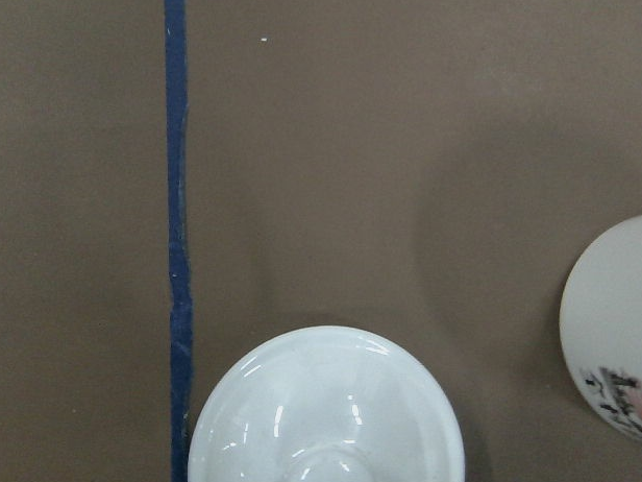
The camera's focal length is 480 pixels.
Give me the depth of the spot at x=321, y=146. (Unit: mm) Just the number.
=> 222
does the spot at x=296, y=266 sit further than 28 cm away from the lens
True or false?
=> False.
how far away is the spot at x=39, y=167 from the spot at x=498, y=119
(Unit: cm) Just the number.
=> 21.2
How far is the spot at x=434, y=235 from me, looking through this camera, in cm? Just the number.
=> 21.8
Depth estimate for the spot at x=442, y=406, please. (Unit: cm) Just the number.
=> 19.1
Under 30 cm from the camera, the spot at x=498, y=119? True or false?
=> True.
